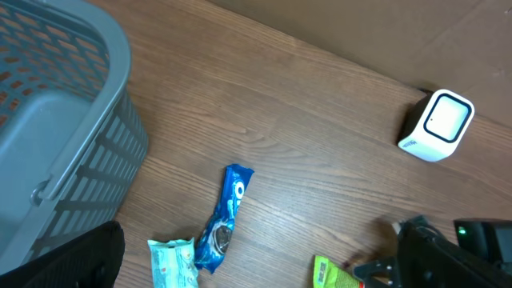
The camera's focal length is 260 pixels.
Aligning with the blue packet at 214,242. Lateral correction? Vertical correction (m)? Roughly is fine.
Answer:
Left 0.07 meters and down 0.27 meters.
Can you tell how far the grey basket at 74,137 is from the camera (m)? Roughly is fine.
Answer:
0.22 meters.
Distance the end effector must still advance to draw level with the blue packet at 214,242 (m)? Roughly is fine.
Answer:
0.25 meters.
